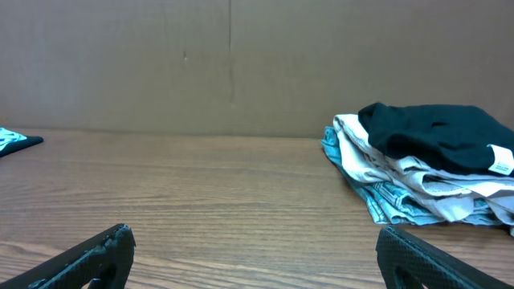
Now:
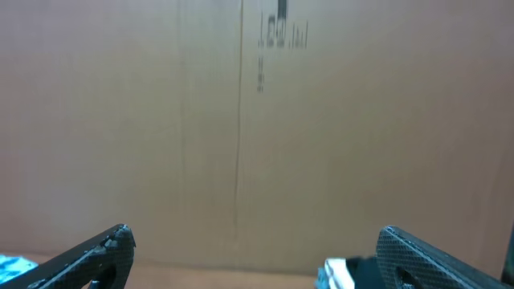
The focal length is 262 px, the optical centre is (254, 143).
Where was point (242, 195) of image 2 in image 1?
[238, 47]
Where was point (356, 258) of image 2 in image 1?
[371, 106]
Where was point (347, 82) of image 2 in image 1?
out of view
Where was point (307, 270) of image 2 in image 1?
[311, 133]
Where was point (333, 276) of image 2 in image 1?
[343, 128]
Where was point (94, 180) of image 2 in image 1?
[57, 36]
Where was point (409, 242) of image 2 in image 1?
on the gripper
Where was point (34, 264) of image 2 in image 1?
[19, 134]
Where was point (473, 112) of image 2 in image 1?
out of view
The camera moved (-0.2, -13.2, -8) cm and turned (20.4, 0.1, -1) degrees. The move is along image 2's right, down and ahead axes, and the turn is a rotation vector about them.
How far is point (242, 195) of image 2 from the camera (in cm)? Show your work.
Same point in image 1: (238, 47)
Lens distortion: small
With the camera's turn undone = (238, 47) rotated by (-20.4, -0.1, 1) degrees = (239, 144)
Parallax in y = 144 - 195 = -51 px
Pixels from centre = 144 - 143 = 1 px
Depth = (focal length × move down - pixels from centre × move ahead) / parallax = (262 × (-13.2) - 1 × (-8)) / (-51) = (-3458.4 - (-8)) / (-51) = -3450.4 / (-51) = 67.7 cm
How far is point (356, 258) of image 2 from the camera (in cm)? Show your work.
Same point in image 1: (371, 106)
Lens distortion: small
With the camera's turn undone = (371, 106) rotated by (-20.4, -0.1, 1) degrees = (372, 203)
Parallax in y = 203 - 258 = -55 px
Pixels from centre = 203 - 143 = 60 px
Depth = (focal length × move down - pixels from centre × move ahead) / parallax = (262 × (-13.2) - 60 × (-8)) / (-55) = (-3458.4 - (-480)) / (-55) = -2978.4 / (-55) = 54.2 cm
